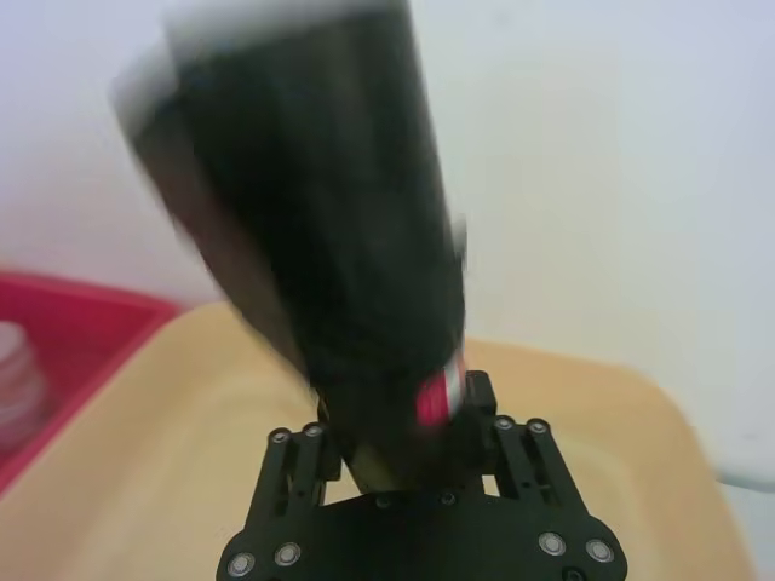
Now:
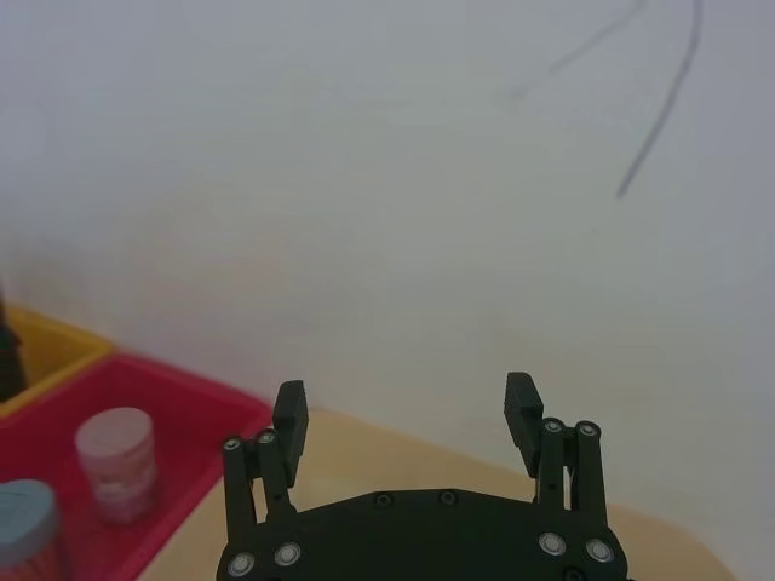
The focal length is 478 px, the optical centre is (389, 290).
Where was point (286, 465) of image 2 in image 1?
on the gripper
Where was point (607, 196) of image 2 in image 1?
out of view
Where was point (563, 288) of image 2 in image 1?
[471, 107]
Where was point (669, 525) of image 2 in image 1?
[605, 370]
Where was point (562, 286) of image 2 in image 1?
[470, 104]
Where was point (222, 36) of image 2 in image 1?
out of view
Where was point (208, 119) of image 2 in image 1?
out of view
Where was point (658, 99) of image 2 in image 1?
out of view
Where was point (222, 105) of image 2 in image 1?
out of view
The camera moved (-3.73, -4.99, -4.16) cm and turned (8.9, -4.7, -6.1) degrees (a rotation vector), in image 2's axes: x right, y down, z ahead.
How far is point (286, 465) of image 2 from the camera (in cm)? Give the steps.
Match in image 1: it moves with the camera, so can't triangulate
Estimated depth ≈ 14.4 cm
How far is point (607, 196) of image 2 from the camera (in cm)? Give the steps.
Match in image 1: out of view, so can't triangulate
Estimated depth ≈ 26.8 cm
